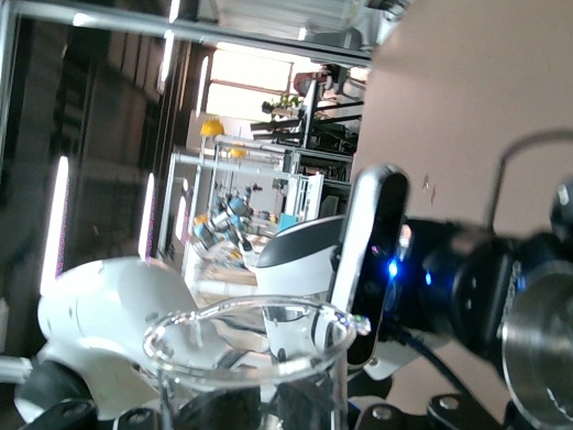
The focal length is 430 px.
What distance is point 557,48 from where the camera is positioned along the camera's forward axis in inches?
17.31

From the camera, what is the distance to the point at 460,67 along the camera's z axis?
2.223 ft

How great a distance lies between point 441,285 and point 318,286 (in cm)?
10.9

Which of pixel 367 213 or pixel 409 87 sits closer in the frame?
pixel 367 213

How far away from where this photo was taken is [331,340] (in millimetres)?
121

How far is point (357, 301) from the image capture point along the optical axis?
22.5cm

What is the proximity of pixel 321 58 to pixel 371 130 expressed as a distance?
0.328m

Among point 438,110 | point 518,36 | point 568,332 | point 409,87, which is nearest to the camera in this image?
point 568,332

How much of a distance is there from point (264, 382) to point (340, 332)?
0.028 meters

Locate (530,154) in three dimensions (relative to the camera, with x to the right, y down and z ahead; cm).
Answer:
(26.9, -6.7, 45.8)

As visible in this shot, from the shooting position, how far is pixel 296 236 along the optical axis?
337 millimetres

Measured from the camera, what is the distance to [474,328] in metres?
0.220

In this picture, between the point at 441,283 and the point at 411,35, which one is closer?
the point at 441,283

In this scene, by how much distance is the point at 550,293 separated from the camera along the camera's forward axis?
0.172m

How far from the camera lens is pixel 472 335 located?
22.0cm

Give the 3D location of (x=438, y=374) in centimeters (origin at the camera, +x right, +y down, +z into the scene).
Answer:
(21.6, 22.7, 59.5)

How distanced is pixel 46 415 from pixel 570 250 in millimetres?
216
